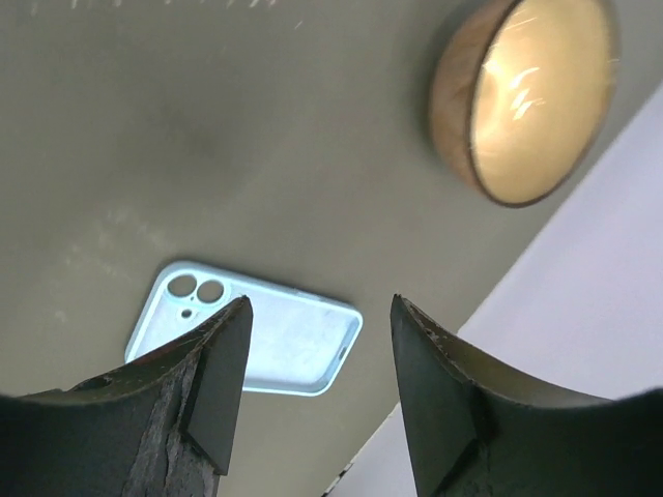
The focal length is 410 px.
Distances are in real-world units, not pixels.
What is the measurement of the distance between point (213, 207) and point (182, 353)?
14.6 centimetres

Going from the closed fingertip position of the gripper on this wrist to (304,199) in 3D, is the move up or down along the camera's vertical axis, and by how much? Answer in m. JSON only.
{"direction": "up", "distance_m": 0.053}

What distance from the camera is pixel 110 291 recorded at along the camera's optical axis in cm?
21.5

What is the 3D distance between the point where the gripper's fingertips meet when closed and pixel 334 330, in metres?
0.16

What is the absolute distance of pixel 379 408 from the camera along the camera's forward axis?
0.38 metres

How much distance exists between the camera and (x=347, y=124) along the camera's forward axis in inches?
9.84

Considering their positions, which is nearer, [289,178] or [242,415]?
[289,178]

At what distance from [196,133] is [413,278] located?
20.5 centimetres

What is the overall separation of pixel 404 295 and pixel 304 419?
0.13 m

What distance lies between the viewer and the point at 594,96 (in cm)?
26.9

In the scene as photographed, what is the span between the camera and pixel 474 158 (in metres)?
0.22

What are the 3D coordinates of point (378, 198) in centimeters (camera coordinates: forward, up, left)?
(28.5, 3.8, -3.3)

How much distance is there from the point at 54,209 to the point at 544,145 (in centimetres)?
29.9

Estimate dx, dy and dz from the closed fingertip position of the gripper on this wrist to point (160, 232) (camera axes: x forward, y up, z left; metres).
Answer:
(0.068, 0.031, 0.088)

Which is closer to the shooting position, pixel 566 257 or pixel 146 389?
pixel 146 389

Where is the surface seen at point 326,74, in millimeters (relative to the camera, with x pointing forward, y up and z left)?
(231, 102, 3)

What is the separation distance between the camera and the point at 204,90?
20.2cm

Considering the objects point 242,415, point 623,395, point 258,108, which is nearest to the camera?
point 258,108

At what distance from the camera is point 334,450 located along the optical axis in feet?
1.22

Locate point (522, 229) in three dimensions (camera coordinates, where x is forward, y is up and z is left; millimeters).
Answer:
(392, 22, -186)

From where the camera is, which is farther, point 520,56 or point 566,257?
point 566,257

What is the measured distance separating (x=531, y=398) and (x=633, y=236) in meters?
0.44

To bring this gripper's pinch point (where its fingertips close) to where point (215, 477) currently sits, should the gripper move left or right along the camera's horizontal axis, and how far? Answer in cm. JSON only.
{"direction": "left", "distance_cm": 2.6}

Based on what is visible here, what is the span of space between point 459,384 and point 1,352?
0.23 m

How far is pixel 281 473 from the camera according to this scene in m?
0.34

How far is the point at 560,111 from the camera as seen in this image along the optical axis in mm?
275

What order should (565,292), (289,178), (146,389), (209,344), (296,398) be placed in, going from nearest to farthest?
(146,389), (209,344), (289,178), (296,398), (565,292)
